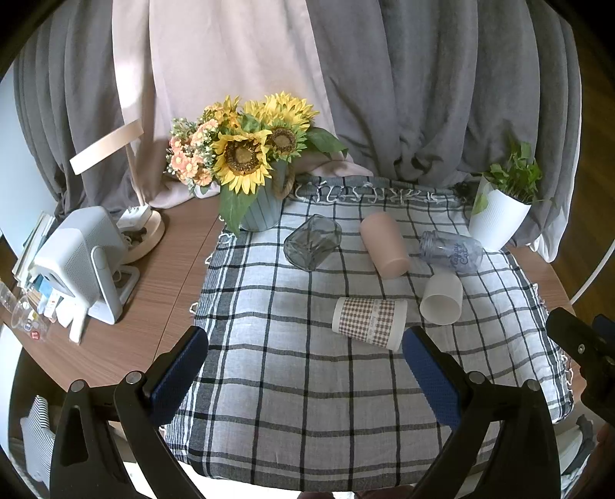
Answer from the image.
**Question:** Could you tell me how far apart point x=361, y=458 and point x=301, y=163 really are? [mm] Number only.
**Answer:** 591

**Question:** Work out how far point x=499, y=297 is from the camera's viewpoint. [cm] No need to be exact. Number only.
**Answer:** 35

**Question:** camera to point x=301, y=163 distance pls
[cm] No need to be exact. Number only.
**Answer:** 54

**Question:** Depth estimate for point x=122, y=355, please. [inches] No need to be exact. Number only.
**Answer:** 12

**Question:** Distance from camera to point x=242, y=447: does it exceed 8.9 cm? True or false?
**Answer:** True

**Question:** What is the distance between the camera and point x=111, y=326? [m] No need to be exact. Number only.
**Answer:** 0.33

